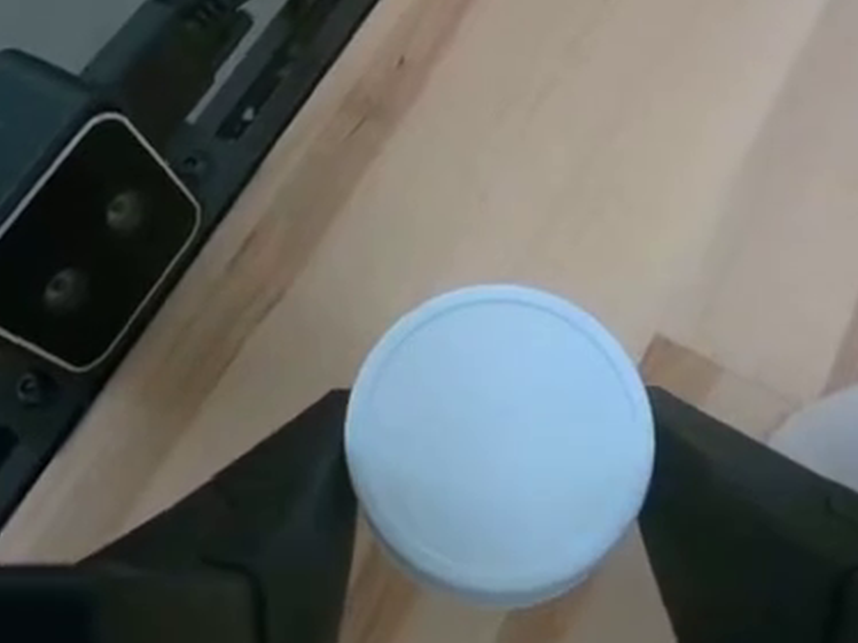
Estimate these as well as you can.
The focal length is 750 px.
Prompt: For the round cap at (x=501, y=446), is its width over 2 cm? Write 1 for yes and 0 for no.
Response: 1

Prompt: What's the camera depth reading for the round cap at (x=501, y=446), in cm?
Response: 8.3

